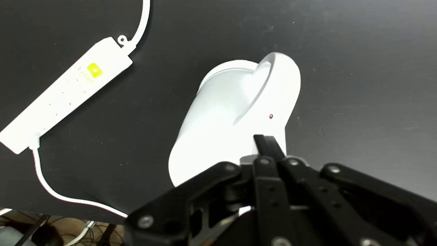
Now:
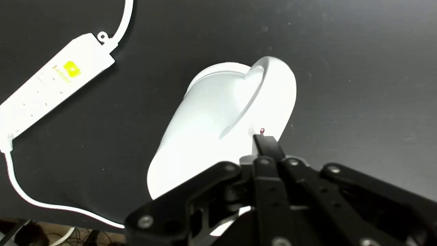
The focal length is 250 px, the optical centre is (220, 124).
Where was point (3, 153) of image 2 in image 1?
[31, 150]
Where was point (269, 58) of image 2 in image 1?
[275, 54]
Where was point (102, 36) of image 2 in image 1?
[122, 39]
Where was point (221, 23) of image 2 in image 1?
[230, 24]
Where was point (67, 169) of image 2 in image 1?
[87, 165]
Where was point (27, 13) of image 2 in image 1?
[54, 20]
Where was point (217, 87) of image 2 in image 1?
[228, 82]
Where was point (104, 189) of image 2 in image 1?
[122, 183]
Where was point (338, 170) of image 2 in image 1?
on the gripper
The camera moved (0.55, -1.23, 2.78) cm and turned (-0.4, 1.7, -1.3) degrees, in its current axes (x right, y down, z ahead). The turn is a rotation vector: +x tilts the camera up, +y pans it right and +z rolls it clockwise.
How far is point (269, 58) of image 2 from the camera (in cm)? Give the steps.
Same point in image 1: (275, 54)
Lens distortion: small
Without the rotation = (275, 54) rotated by (0.4, -1.7, 1.3) degrees = (269, 54)
Parallax in y = 54 − 58 = -4 px, too small to triangulate
Depth ≈ 23.1 cm
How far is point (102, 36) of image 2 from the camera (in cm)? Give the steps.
Same point in image 1: (122, 39)
Lens distortion: small
Without the rotation = (122, 39) rotated by (0.4, -1.7, 1.3) degrees = (115, 34)
Parallax in x = 115 − 102 = 13 px
Pixels from centre = 115 − 220 = -105 px
Depth = (focal length × move right − pixels from centre × move ahead) / parallax = (250 × 0.55 − (-105) × 2.78) / 13 = (137.5 − (-291.9)) / 13 = 429.4 / 13 = 33.0 cm
